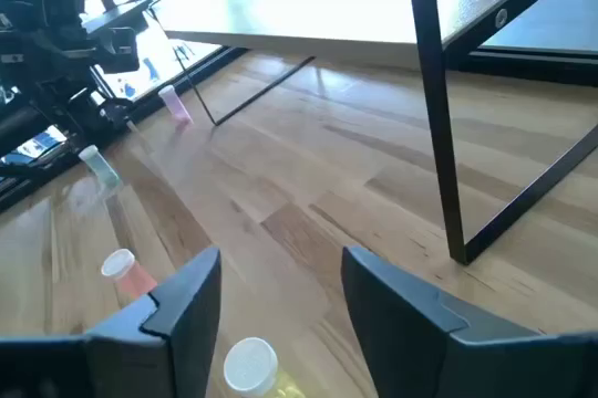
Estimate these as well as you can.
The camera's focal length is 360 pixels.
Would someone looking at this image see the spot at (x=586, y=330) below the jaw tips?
Yes.

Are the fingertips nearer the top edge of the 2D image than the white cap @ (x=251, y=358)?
Yes.

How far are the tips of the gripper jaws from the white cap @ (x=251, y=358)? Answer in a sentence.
The straight-line distance between the gripper tips and the white cap @ (x=251, y=358) is 3.4 inches.

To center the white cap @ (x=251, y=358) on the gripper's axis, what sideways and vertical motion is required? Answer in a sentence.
To center the white cap @ (x=251, y=358) on the tool axis, the gripper moves 0.4 inches left and 3.0 inches down.

